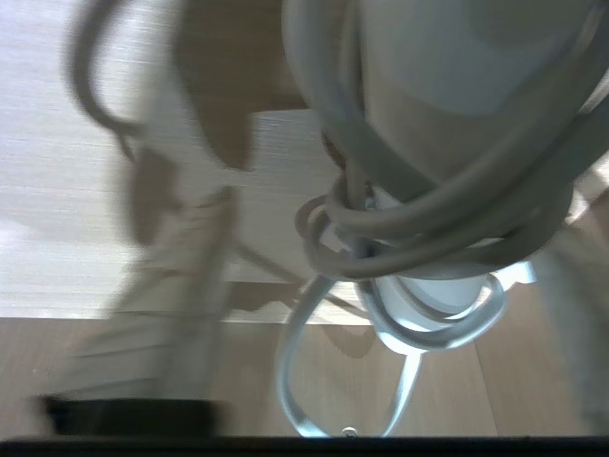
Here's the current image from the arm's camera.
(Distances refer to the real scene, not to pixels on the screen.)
Now find how far pixel x=167, y=52 is from pixel x=232, y=92. Tell me briefly.
approx 1.7 cm
Now find how far pixel x=26, y=94 is from pixel x=344, y=347. Tell me briefly.
approx 16.2 cm
Now find how far pixel x=79, y=274 is from pixel x=227, y=99. Tell me briefly.
approx 11.0 cm
How far away does pixel x=79, y=274 sit from the point where this was shot? Tell me briefly.
Close to 17.2 cm.
What's the distance from my viewpoint to pixel x=125, y=134? Tell me briefly.
Roughly 11.5 cm.
Need depth of pixel x=26, y=94 from the camera. Tell me briefly.
Roughly 10.4 cm from the viewpoint.
Depth of pixel x=167, y=52 from the viewer? Tell me briefly.
That's 9.6 cm.
From the camera's point of view, is pixel x=344, y=347 or pixel x=232, y=92 farther away? Tell me briefly.
Pixel x=344, y=347, I'd say.
